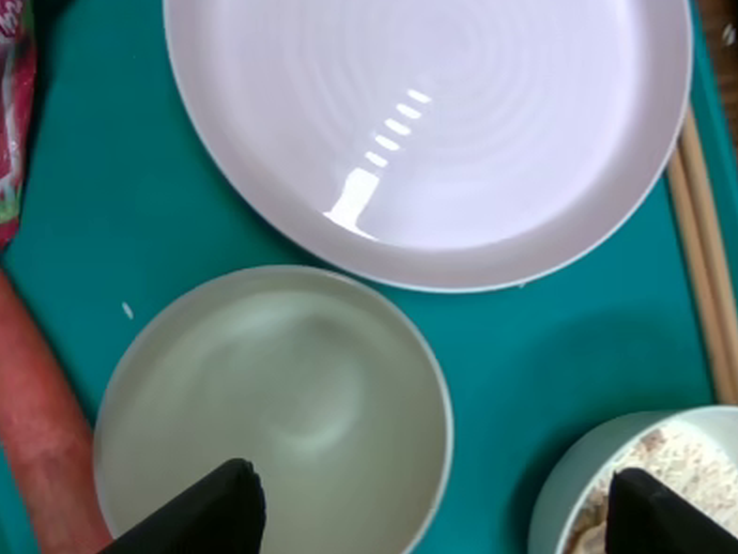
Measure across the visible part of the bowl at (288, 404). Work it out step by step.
Real size ≈ 7.7 cm
Edge pixels: (130, 347), (431, 521)
Apparent size = √((431 − 130)² + (521 − 347)²) = 348 px
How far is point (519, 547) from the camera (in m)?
0.236
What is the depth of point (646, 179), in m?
0.230
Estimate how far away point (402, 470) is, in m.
0.149
